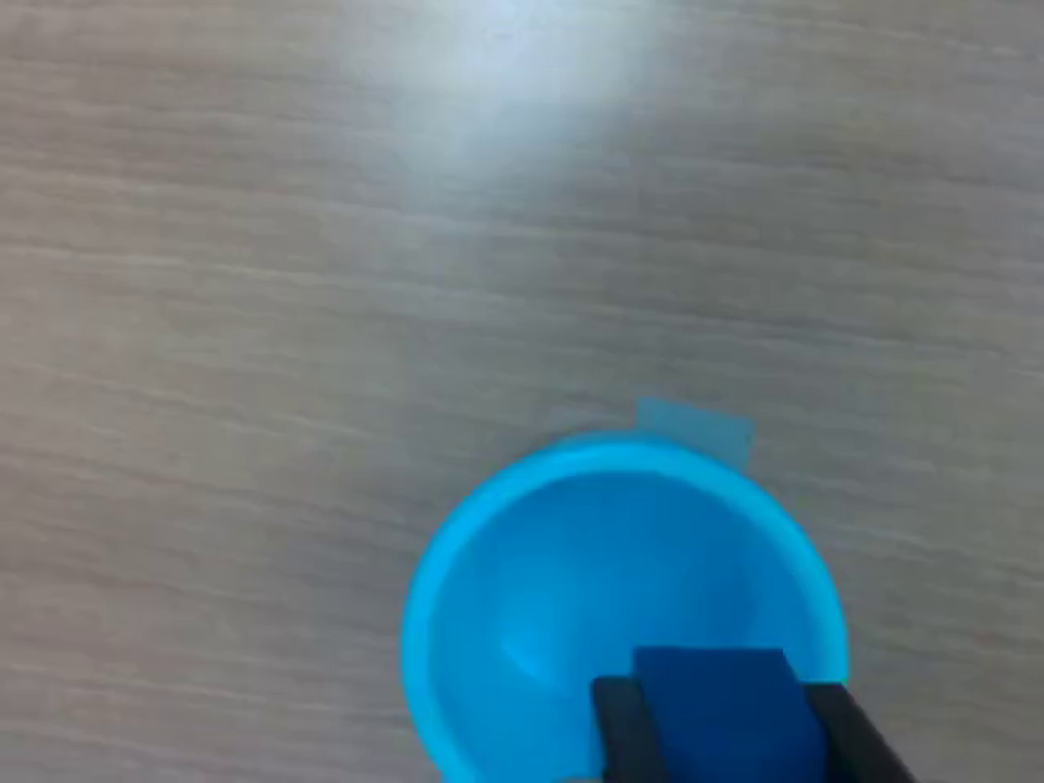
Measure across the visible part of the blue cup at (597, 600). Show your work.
Physical span ≈ 9.6 cm
Opposite edges: (403, 675), (796, 525)
Span in pixels = √((796 - 403)² + (675 - 525)²) = 421 px
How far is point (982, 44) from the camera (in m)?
0.273
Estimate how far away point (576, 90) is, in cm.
28.3
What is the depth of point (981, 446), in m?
0.285
